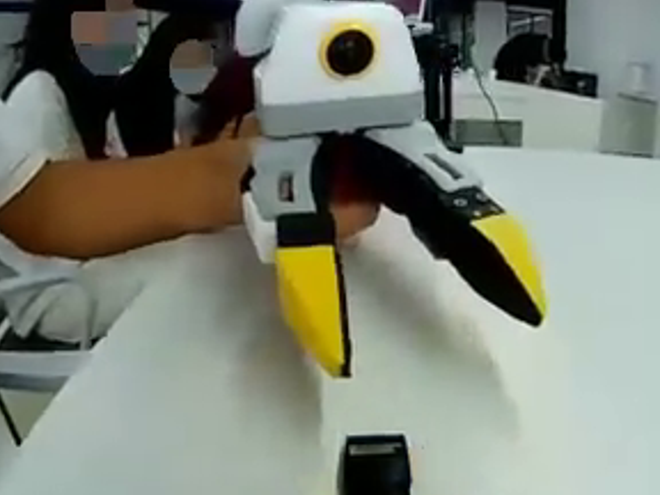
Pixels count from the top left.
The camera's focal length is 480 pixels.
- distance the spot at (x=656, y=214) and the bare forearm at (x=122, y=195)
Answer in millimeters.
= 462
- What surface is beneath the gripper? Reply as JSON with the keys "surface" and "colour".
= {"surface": "table", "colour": "white"}
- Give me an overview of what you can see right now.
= A white and grey gripper with two open fingers is held over a table, with a person's arm reaching in behind it from the left. A small black object is at the bottom of the view. People with dark hair are in the background on the left, and there is more furniture and equipment further back.
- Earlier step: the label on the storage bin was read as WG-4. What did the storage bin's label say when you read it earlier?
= The storage bin's label was read as WG-4.
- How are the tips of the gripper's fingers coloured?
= The finger tips are yellow with black along one side.
